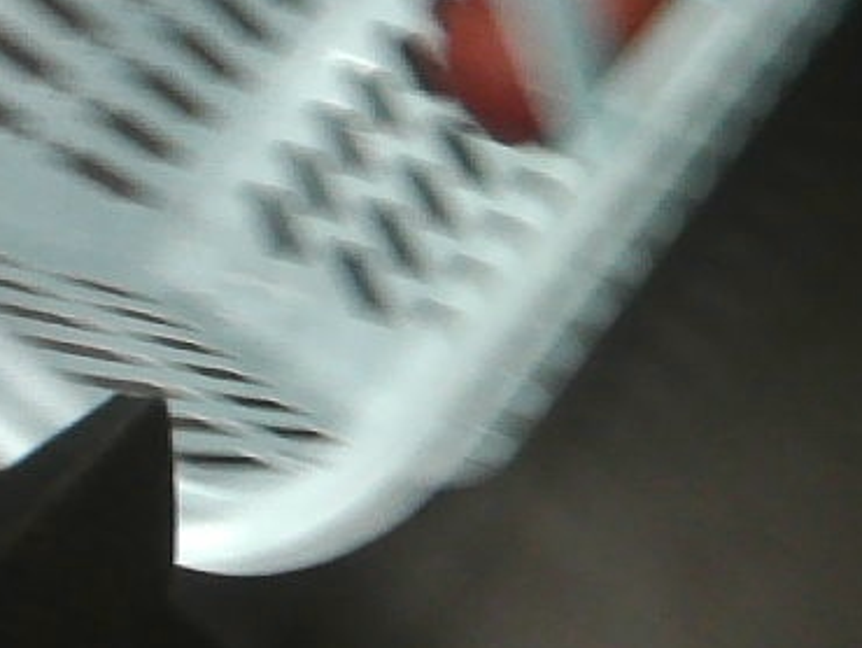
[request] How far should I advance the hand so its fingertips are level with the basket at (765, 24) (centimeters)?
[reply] 14.4
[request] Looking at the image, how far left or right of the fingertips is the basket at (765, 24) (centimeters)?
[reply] right: 4.2
